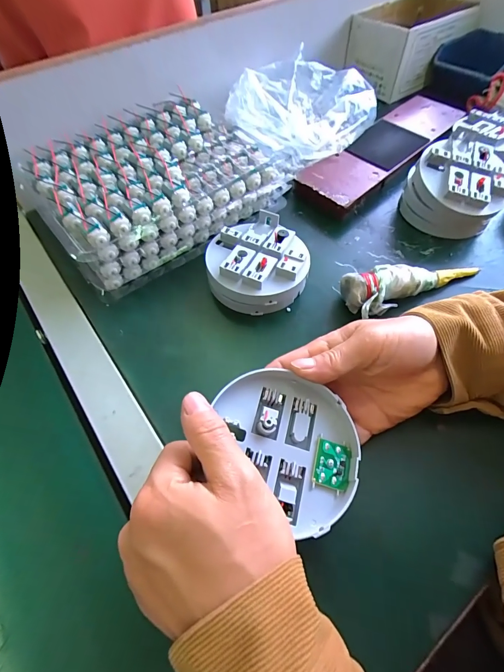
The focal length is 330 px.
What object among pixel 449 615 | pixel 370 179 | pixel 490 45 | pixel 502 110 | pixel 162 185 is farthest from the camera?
pixel 490 45

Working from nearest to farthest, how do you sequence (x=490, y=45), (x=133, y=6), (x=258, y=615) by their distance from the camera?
1. (x=258, y=615)
2. (x=490, y=45)
3. (x=133, y=6)

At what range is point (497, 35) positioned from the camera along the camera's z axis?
0.54 meters

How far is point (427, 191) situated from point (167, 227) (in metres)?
0.29

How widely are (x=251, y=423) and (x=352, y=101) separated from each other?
44.5 cm

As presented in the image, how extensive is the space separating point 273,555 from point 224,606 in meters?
0.03

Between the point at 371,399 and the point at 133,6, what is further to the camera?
the point at 133,6

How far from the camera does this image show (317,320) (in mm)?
342

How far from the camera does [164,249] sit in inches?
14.19

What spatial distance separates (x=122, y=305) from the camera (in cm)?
34.5

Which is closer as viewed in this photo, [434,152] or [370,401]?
[370,401]

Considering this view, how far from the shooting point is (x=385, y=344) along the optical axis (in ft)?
0.76

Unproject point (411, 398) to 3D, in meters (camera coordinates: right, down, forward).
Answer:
(0.122, 0.048, 0.255)

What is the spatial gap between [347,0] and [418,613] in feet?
2.56

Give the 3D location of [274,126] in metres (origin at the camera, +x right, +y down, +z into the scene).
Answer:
(0.027, -0.248, 0.395)

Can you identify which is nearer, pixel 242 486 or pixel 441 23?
pixel 242 486

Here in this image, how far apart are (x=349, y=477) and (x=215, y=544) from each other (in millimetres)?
105

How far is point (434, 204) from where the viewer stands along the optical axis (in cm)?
37.0

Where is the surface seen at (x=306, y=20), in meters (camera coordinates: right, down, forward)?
(0.090, -0.519, 0.548)

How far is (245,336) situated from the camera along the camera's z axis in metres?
0.33

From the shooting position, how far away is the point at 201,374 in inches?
12.32

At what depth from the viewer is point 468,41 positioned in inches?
21.46

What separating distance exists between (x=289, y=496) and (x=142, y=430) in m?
0.13
